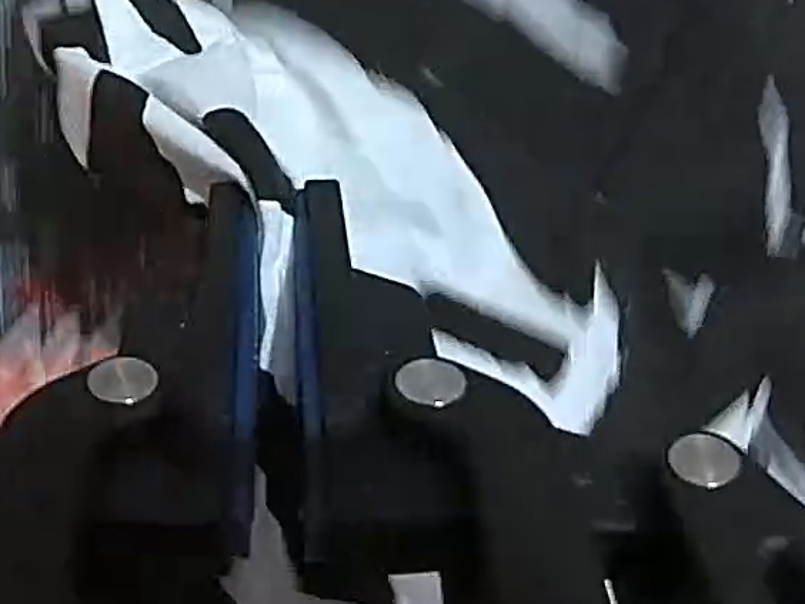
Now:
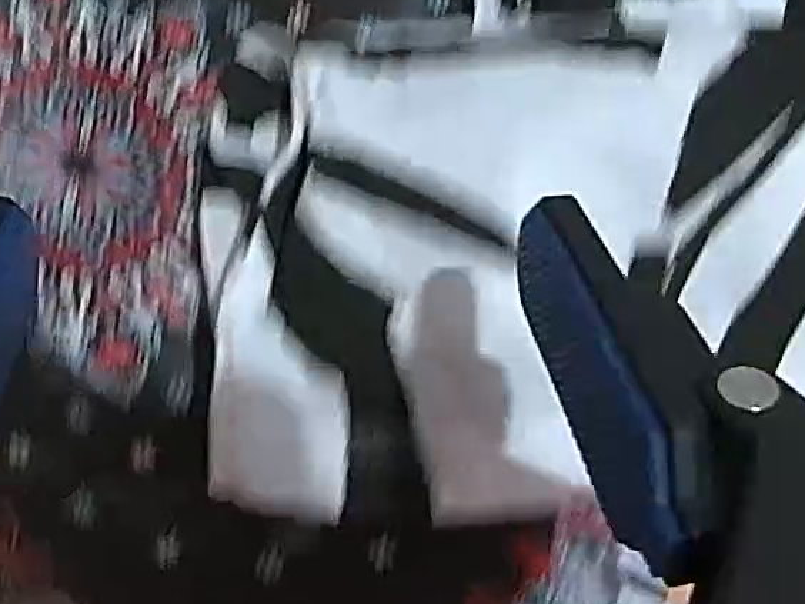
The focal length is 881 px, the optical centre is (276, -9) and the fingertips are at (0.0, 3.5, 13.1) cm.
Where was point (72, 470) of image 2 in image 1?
out of view
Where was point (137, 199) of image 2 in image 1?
out of view
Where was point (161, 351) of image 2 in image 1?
out of view
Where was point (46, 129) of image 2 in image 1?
out of view
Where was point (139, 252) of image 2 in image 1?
out of view
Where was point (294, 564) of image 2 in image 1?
[28, 178]
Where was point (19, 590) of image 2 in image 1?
out of view
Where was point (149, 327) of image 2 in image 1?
out of view
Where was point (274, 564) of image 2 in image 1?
[10, 182]
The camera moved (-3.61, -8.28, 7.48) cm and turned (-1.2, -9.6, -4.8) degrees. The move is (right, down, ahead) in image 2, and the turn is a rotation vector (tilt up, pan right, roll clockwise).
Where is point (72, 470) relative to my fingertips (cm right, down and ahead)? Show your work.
Same point in image 1: out of view, so can't triangulate
Depth by eye ≈ 17.2 cm
Right of the camera ≈ -4.6 cm
Down from the camera ≈ 10.7 cm
Offset = (right, down, depth) − fingertips = (-4.6, 10.7, 17.2) − (0.0, 3.5, 13.1) = (-4.6, 7.2, 4.1) cm
Between the fingers? no
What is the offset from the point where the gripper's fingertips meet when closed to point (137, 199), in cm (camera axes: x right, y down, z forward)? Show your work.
Same point in image 1: out of view, so can't triangulate
Depth by eye ≈ 20.6 cm
Right of the camera = (x − centre x) × depth ÷ focal length = (137 − 276) × 20.6 ÷ 881 = -3.3 cm
Down from the camera = (y − centre y) × depth ÷ focal length = (199 − (-9)) × 20.6 ÷ 881 = 4.9 cm
Offset = (right, down, depth) − fingertips = (-3.3, 4.9, 20.6) − (0.0, 3.5, 13.1) = (-3.3, 1.4, 7.5) cm
Between the fingers? no
